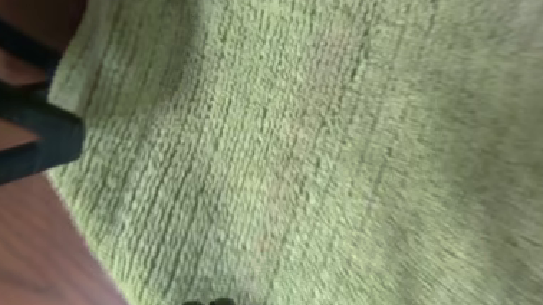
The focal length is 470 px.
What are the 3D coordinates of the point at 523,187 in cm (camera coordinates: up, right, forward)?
(-1.0, 7.1, 14.4)

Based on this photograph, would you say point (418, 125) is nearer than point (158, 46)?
Yes

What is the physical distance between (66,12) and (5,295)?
0.520ft

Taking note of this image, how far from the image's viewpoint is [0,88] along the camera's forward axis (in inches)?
5.25

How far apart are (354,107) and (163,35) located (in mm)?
80

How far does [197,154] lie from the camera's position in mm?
180

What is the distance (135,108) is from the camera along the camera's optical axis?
187mm

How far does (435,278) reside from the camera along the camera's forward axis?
152mm

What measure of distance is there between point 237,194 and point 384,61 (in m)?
0.069

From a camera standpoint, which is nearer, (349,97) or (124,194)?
(349,97)

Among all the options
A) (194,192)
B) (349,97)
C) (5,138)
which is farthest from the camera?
(5,138)

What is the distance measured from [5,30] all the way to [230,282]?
0.458 feet

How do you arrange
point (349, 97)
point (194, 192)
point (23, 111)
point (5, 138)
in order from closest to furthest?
1. point (23, 111)
2. point (349, 97)
3. point (194, 192)
4. point (5, 138)

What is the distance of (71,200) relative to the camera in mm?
201

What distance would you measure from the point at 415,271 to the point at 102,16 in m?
0.155

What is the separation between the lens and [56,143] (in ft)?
0.479

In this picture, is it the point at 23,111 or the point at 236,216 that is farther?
the point at 236,216

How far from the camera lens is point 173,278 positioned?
0.611 ft

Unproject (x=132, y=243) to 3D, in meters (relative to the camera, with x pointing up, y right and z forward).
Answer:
(-0.039, -0.059, 0.190)

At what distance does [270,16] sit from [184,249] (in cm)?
9.5

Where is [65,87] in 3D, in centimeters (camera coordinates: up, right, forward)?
(2.9, -9.1, 19.7)

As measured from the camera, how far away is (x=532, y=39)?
0.460 feet

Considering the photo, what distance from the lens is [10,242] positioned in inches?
9.19
